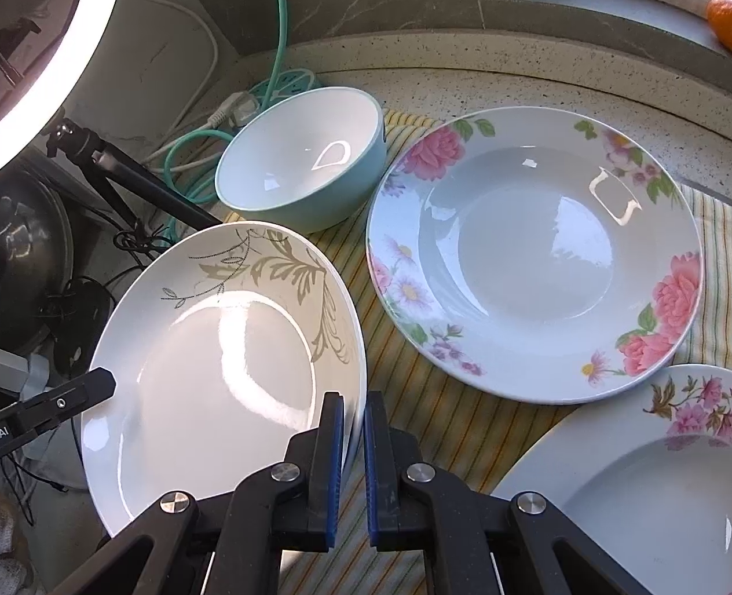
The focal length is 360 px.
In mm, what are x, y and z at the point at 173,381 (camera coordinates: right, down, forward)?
(-107, 46, 175)

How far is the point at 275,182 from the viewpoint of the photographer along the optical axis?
0.224 meters

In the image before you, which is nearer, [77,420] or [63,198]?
[77,420]

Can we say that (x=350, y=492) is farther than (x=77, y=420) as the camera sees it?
No

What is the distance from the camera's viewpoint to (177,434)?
159 millimetres

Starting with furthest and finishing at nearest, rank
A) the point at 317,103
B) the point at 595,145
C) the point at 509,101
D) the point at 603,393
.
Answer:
the point at 509,101, the point at 317,103, the point at 595,145, the point at 603,393

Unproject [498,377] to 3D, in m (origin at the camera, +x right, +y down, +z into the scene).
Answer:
(0.053, 0.031, 0.133)

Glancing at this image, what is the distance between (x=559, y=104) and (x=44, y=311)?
0.675 m

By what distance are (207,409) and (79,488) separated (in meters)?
0.300

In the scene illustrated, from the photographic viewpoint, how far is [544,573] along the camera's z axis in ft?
0.143

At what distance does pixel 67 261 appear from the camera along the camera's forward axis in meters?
0.392

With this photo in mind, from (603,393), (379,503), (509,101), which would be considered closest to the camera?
(379,503)

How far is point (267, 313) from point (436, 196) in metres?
0.115

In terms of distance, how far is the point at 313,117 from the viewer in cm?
22.0

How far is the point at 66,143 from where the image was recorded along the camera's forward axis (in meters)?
0.193

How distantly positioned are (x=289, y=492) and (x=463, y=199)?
181 millimetres

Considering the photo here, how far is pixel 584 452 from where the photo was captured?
0.114m

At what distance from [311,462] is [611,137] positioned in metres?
0.226

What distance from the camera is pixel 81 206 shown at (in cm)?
39.3

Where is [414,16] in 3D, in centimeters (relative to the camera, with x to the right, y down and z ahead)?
(5.4, -29.7, 28.9)

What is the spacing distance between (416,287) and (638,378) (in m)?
0.110

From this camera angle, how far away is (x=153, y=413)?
0.169m

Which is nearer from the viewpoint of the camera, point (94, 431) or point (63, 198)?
point (94, 431)
